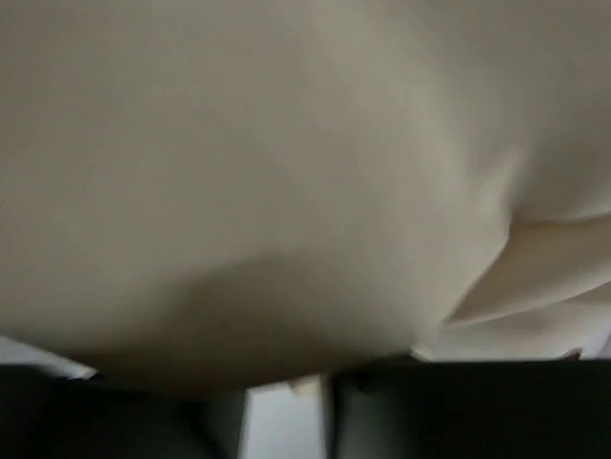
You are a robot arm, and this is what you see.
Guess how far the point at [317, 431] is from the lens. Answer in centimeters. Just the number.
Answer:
24.1
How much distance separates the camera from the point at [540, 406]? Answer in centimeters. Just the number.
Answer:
3.2
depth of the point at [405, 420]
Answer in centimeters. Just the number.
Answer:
4.4
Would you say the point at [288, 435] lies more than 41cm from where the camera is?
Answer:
No.
